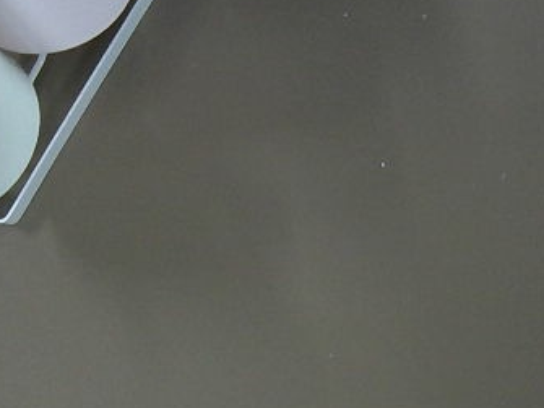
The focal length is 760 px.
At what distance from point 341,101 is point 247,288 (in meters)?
0.104

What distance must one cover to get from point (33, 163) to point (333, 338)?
172 millimetres

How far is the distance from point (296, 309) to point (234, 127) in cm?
9.5

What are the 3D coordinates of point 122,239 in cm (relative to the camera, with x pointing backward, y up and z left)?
(-37.8, -1.8, 7.4)

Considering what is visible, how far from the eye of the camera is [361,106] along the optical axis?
37.9 centimetres

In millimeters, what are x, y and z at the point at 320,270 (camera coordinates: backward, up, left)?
(-373, -33, -24)

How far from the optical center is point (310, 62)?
381 millimetres

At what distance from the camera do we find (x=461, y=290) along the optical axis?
0.370 m

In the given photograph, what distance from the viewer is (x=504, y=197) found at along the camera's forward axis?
37.3 centimetres

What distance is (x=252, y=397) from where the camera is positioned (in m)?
0.370

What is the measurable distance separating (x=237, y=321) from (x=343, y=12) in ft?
0.531

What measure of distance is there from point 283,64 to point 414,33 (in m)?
0.067

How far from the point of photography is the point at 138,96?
0.383 meters

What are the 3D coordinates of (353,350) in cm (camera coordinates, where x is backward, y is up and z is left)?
(-37.0, -7.3, -4.0)

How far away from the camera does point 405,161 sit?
37.6cm

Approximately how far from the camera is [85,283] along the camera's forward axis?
0.377 metres

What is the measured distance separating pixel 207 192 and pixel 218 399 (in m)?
0.103

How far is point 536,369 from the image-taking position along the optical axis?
366 mm
